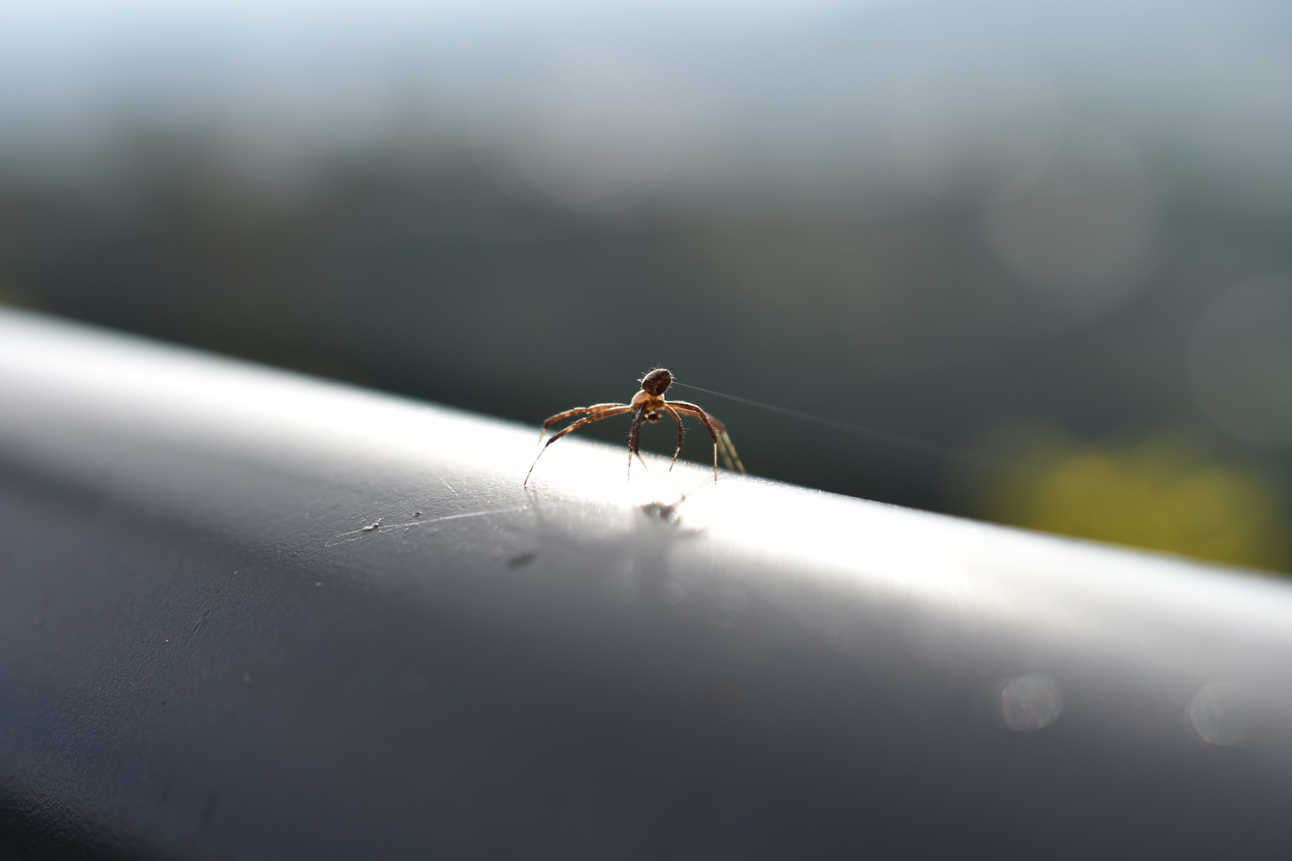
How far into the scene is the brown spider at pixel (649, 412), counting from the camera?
0.076 m
